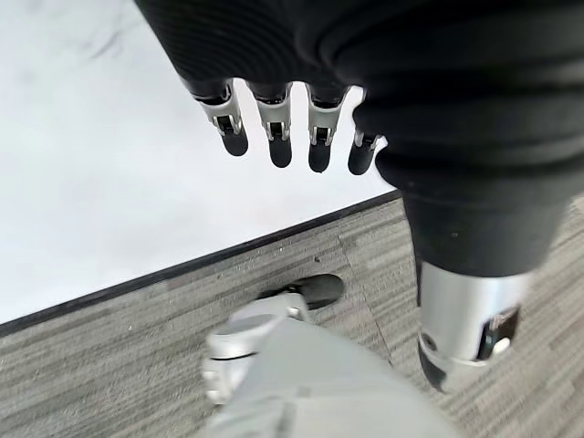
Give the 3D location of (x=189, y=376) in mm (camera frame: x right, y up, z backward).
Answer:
(-205, -265, -540)

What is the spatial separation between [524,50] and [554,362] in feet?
3.593

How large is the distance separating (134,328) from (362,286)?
490 millimetres

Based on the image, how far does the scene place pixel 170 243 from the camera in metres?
0.528

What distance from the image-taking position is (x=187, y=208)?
0.475 m

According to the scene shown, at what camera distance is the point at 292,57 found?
0.072 m

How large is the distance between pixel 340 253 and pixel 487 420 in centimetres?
52.5

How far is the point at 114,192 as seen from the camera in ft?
1.266

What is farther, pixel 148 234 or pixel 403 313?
pixel 403 313

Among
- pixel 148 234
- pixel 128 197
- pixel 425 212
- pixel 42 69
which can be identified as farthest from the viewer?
pixel 148 234

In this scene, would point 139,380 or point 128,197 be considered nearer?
point 128,197

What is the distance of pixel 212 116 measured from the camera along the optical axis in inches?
5.33

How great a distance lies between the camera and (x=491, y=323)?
0.235 feet

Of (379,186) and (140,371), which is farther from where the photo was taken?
(379,186)

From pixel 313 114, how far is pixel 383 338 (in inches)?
24.79

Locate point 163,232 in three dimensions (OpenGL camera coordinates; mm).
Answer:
(-234, 5, -497)

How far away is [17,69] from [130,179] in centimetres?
15.2

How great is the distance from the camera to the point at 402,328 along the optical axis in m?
0.692

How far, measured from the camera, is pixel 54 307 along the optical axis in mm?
505

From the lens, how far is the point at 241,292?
61.1 cm

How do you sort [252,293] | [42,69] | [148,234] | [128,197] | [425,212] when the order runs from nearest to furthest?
[425,212], [42,69], [128,197], [148,234], [252,293]

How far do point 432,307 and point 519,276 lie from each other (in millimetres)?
23

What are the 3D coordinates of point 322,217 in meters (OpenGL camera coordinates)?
(0.059, 0.044, -0.704)
